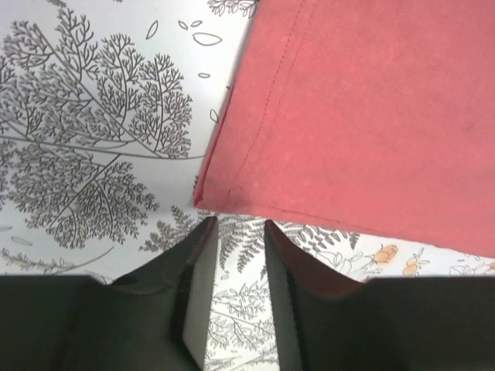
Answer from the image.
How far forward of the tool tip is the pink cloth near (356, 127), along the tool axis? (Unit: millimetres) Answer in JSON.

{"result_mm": 43}

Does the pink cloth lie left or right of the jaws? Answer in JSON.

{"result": "right"}

